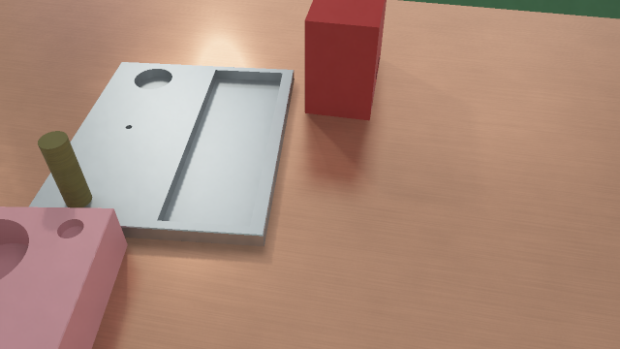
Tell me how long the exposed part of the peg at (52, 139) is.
around 1.8 inches
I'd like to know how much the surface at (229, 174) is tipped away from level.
around 0 deg
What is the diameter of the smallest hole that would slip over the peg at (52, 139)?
around 0.6 inches
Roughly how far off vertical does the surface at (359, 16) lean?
around 90 deg
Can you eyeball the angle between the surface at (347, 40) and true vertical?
around 0 deg
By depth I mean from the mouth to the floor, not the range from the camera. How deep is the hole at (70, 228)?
around 0.2 inches
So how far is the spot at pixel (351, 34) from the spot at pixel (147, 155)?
around 5.9 inches
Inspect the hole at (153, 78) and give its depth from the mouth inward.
around 0.3 inches
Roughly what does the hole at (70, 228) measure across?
around 0.5 inches
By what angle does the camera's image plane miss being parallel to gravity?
around 44 deg
